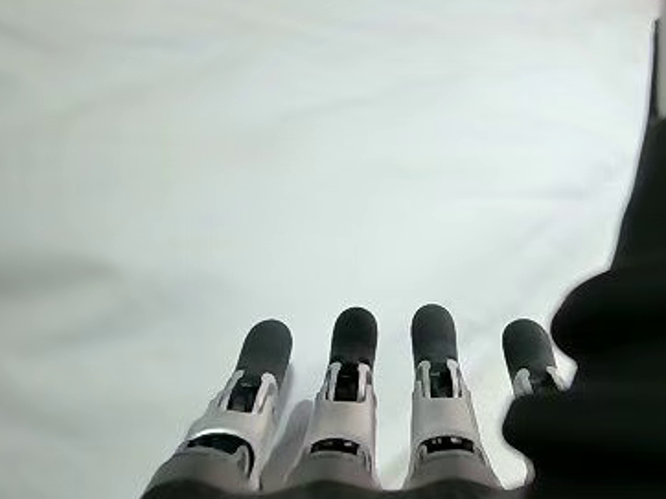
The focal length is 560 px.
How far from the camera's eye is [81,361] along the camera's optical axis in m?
0.293

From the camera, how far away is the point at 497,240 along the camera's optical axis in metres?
0.364

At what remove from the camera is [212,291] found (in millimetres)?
305

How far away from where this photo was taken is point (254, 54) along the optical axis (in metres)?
0.394

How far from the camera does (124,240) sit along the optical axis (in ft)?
1.019

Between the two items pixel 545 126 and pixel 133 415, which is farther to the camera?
pixel 545 126

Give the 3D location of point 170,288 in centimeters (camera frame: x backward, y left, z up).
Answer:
(-30.3, 8.2, -1.9)

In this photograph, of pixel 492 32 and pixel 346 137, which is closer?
pixel 346 137

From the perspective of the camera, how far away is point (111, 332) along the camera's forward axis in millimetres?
296

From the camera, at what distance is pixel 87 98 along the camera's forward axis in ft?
1.130

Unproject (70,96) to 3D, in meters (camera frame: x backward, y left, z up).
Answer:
(-0.344, 0.152, 0.091)

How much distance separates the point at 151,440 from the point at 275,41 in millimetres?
273

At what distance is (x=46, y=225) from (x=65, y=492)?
12.8 cm

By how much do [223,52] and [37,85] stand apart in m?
0.112

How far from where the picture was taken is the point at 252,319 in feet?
0.987

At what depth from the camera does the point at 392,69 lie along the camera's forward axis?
0.439m

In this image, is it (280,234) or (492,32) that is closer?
(280,234)

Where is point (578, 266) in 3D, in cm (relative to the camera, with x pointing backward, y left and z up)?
(-37.4, -16.8, -1.2)

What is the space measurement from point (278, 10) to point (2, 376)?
0.992ft

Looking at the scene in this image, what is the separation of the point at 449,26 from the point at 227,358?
0.381m

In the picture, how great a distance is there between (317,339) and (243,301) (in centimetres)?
4.3
